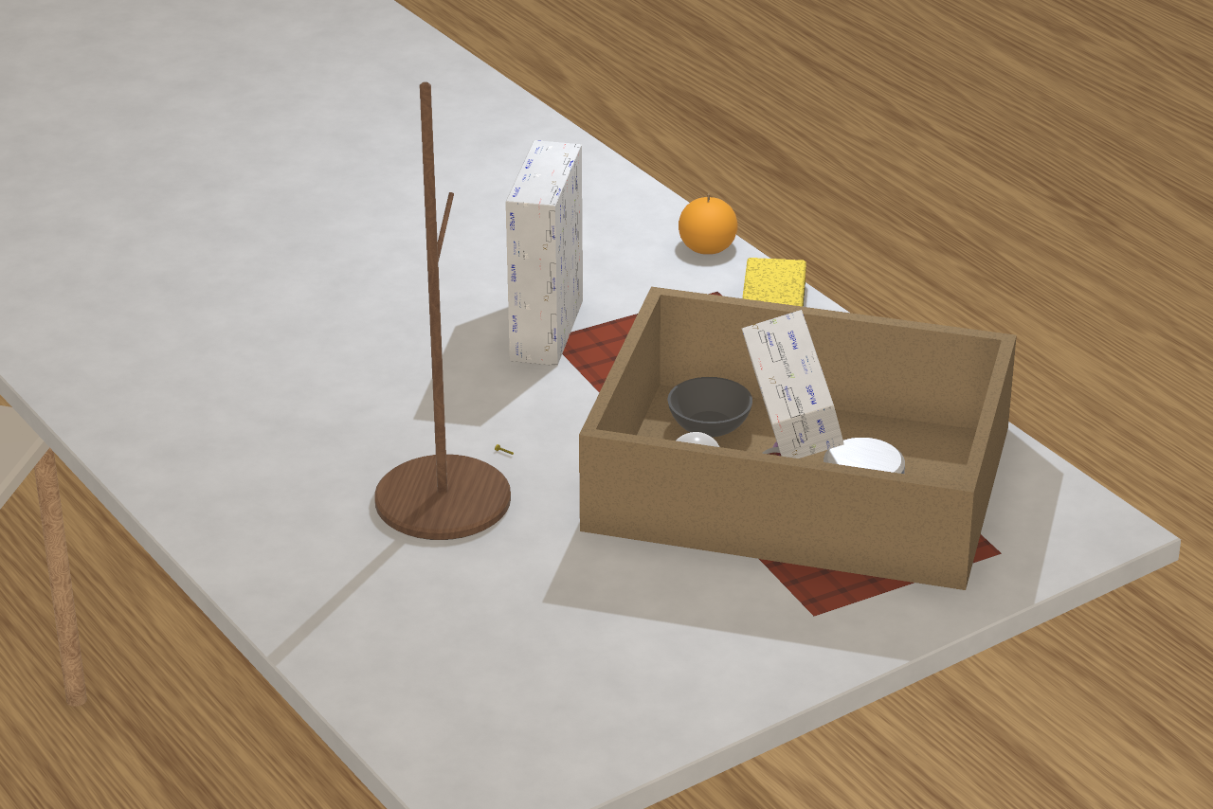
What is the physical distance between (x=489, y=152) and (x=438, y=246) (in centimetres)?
80.1

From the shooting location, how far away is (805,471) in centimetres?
280.3

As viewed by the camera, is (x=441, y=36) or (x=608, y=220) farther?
(x=441, y=36)

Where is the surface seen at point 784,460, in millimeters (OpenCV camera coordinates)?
(176, 56, 2810)

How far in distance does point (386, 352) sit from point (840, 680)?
757mm

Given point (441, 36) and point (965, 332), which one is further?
point (441, 36)

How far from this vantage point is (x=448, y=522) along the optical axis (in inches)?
114.43

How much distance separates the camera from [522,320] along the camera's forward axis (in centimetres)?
315.6

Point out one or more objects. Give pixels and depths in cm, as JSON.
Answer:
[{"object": "box", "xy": [545, 252], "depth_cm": 310.2}]

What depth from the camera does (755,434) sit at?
305.9 cm

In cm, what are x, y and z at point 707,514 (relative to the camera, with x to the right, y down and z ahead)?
(10.2, 11.2, 286.2)

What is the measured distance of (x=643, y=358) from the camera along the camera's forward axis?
3039 millimetres

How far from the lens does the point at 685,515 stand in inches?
113.00

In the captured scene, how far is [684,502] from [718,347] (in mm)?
288

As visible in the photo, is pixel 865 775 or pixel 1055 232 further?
pixel 1055 232

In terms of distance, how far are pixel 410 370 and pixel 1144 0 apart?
9.887ft

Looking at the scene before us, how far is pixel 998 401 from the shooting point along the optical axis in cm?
289.9

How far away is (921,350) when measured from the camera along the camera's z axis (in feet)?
9.944
